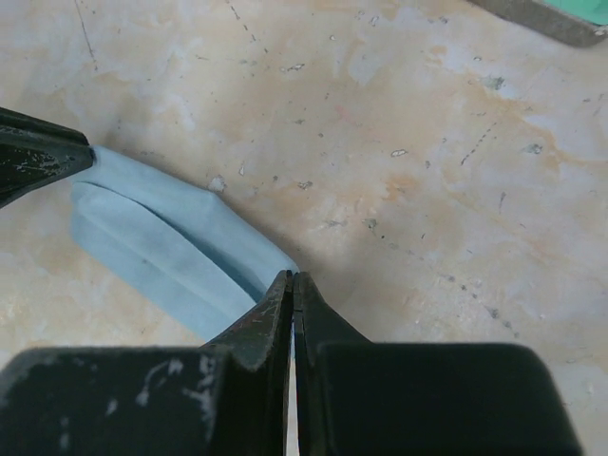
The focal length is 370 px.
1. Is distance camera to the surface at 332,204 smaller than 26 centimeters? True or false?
true
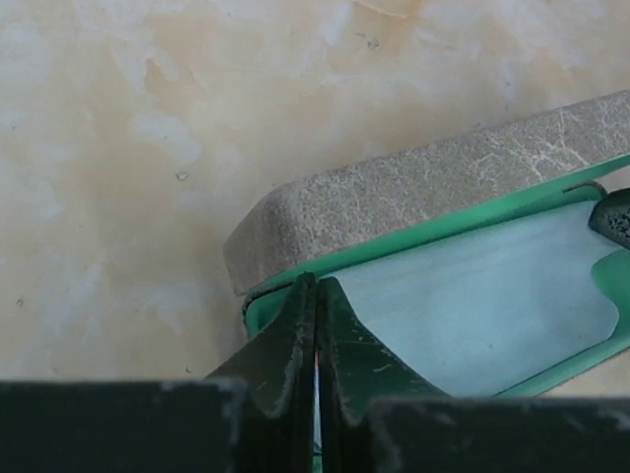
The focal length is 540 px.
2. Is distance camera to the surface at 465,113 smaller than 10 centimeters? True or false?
false
